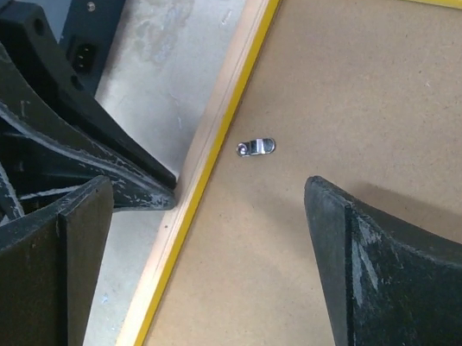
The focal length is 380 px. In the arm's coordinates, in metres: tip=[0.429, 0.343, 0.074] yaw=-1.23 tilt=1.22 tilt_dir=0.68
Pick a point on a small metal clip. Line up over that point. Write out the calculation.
Small metal clip: pixel (260, 147)
Spot straight below the gripper: (286, 190)
Gap right in the image ≈ -0.012 m
Gap up in the image ≈ 0.023 m
Image right, in the arm's axes = (cos(yaw), sin(yaw)) = (cos(-1.23), sin(-1.23)) = (0.334, -0.942)
Image up, in the arm's axes = (-sin(yaw), cos(yaw)) = (0.942, 0.334)
Move = gap right * image right + gap up * image up = -0.012 * (0.334, -0.942) + 0.023 * (0.942, 0.334) = (0.018, 0.019) m
New position = tip + move = (0.429, 0.343) + (0.018, 0.019) = (0.447, 0.362) m
Length of the move = sqrt(0.018^2 + 0.019^2) = 0.026 m
Already lined up (within 0.02 m)? 0.026 >= 0.02, so no
